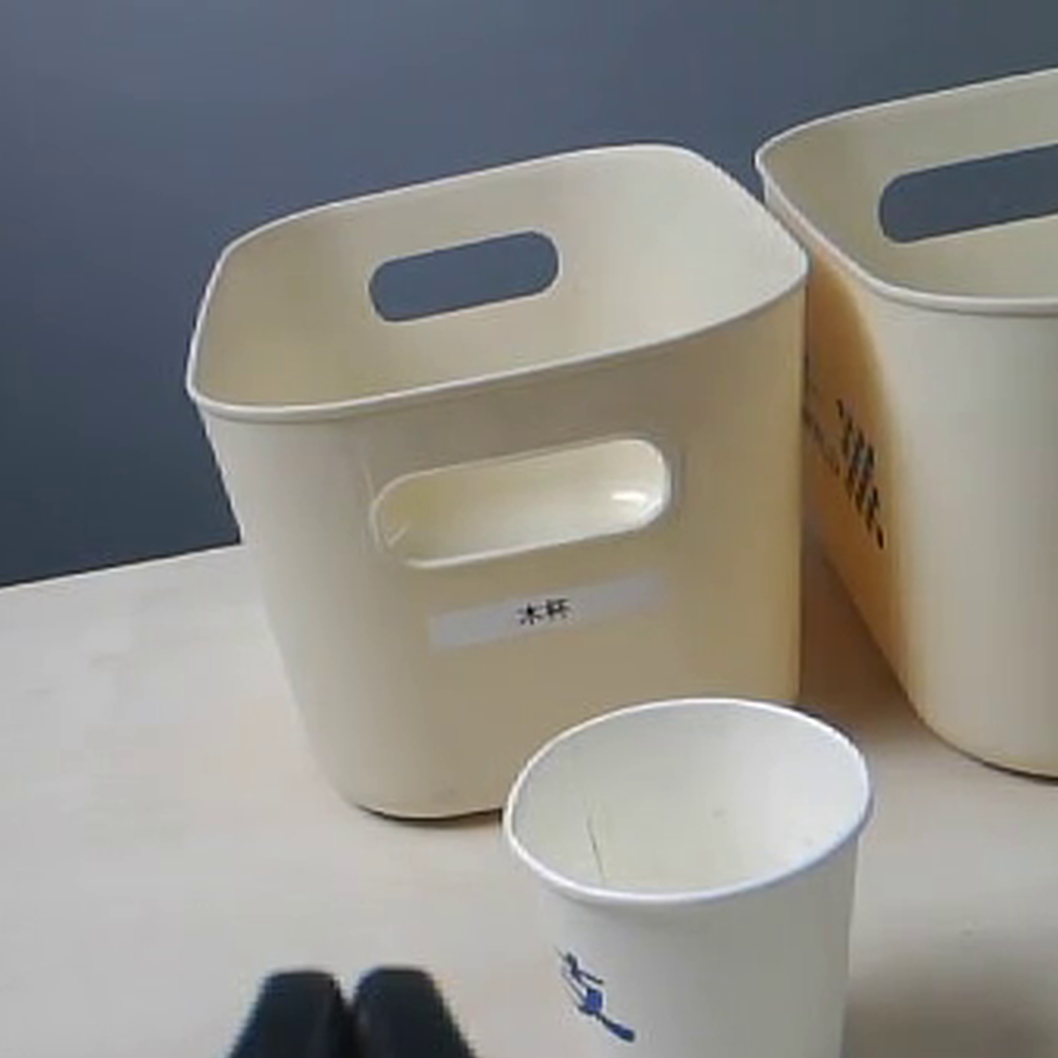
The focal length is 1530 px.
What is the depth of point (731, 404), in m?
0.45
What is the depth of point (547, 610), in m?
0.47
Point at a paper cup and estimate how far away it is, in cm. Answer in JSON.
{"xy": [685, 834], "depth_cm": 39.4}
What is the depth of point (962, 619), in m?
0.46
